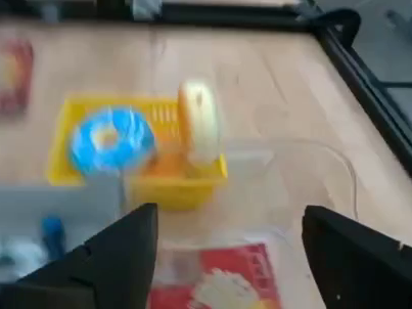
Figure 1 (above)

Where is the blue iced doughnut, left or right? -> left
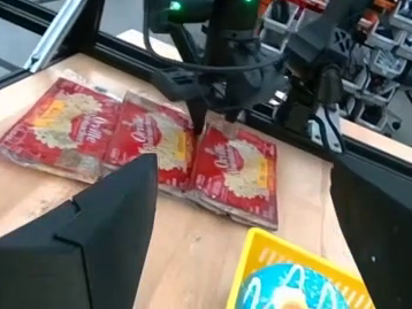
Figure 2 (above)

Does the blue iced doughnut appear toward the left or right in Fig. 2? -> right
